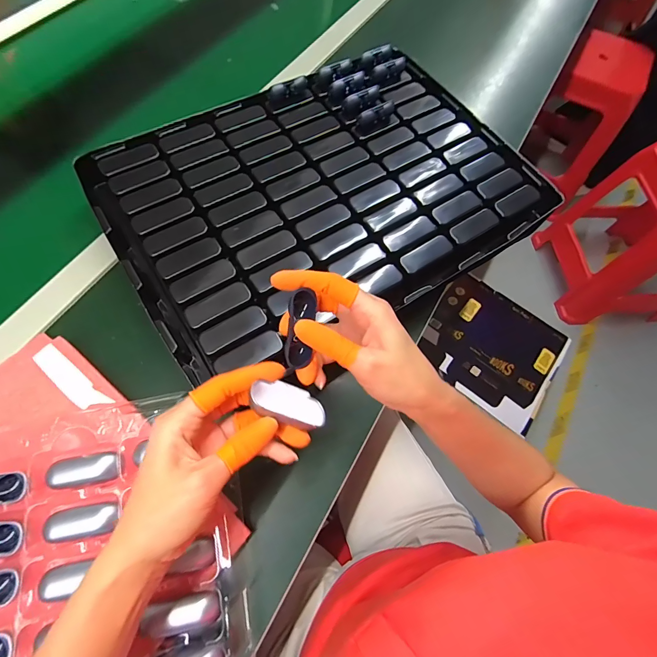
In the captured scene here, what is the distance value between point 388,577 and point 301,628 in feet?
0.511

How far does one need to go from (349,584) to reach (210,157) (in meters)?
0.518

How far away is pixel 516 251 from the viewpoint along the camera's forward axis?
4.568 ft

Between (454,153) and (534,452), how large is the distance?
438 millimetres

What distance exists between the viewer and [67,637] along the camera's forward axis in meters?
0.196

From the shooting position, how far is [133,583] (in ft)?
0.668

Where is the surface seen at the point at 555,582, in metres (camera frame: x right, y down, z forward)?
(0.146, 0.164, 0.230)

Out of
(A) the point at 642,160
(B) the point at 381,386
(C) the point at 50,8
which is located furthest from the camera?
(A) the point at 642,160

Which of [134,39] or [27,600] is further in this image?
[134,39]

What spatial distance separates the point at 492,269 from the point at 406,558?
1.323 m

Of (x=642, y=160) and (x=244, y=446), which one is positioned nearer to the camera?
(x=244, y=446)

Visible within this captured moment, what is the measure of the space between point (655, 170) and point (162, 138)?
121.2cm

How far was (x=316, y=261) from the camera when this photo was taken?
37.6 centimetres

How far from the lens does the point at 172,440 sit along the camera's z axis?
0.217 m

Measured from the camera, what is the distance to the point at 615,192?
1464 millimetres

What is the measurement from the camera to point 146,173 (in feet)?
1.330

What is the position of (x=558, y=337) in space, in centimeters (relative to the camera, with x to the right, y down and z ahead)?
(67.1, 2.7, 104.5)

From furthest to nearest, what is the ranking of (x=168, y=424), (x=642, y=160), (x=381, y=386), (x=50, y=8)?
(x=642, y=160) > (x=50, y=8) > (x=381, y=386) > (x=168, y=424)

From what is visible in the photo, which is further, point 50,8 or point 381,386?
point 50,8

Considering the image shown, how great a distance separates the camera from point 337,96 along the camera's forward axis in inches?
18.31

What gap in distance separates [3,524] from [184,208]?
31.6cm

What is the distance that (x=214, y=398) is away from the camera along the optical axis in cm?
23.3

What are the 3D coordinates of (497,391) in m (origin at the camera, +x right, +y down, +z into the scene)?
(0.456, 0.170, 0.965)
